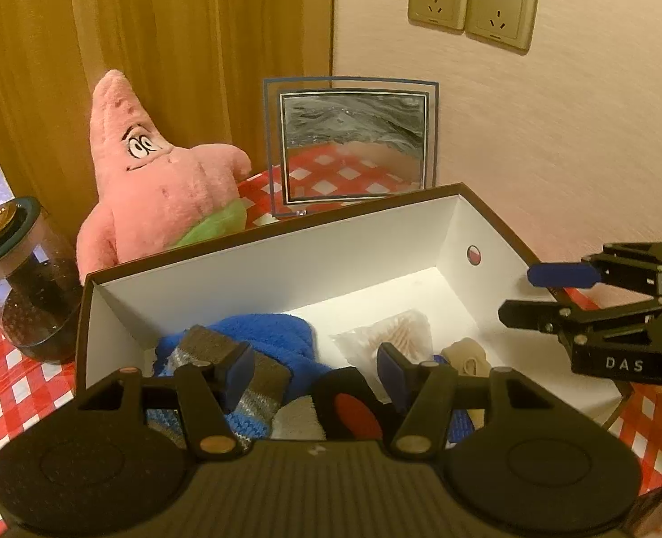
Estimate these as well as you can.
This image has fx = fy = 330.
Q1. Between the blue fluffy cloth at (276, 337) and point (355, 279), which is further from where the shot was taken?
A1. Point (355, 279).

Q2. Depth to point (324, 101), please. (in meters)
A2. ~0.364 meters.

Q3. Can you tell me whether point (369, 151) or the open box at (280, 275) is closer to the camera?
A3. The open box at (280, 275).

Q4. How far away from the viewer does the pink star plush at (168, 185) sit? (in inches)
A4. ~10.7 inches.

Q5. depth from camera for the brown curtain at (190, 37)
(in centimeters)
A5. ~30.6 centimeters.

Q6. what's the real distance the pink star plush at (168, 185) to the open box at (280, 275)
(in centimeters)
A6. ~13.3 centimeters.

